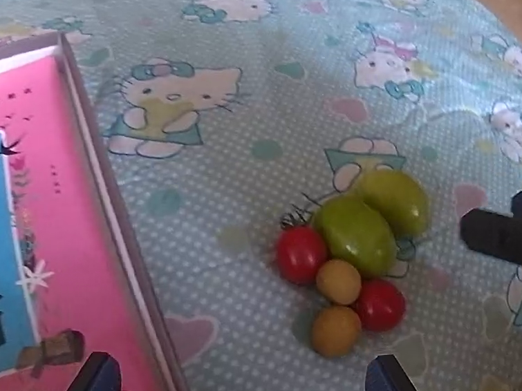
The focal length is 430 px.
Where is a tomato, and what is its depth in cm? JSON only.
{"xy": [299, 251], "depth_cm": 22.7}
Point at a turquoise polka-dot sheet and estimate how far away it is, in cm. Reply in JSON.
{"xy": [249, 76], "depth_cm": 32.3}
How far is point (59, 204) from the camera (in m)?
0.227
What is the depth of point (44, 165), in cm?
23.9
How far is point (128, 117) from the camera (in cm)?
27.9
